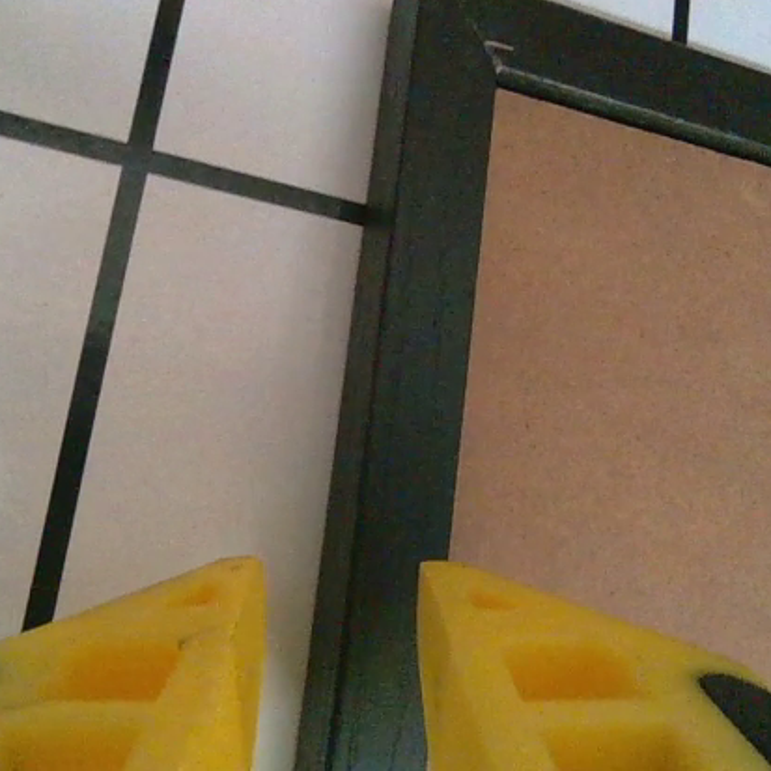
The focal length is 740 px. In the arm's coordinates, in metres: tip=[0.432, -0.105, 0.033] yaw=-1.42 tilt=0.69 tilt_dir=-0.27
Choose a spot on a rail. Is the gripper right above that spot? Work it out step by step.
Rail: at (409, 305)
Going straight down, the gripper lands at: (291, 566)
Offset right in the image ~ 0.016 m
Offset up in the image ~ 0.040 m
Image right, in the arm's axes = (cos(yaw), sin(yaw)) = (cos(-1.42), sin(-1.42)) = (0.150, -0.989)
Image up, in the arm's axes = (-sin(yaw), cos(yaw)) = (0.989, 0.150)
Move = offset right * image right + offset up * image up = 0.016 * (0.150, -0.989) + 0.040 * (0.989, 0.150) = (0.042, -0.010) m
Goal = tip + move = (0.432, -0.105) + (0.042, -0.010) = (0.474, -0.115) m
Distance to move = sqrt(0.042**2 + (-0.010)**2) = 0.043 m
Lined up (within 0.02 m)? 0.043 >= 0.02, so no
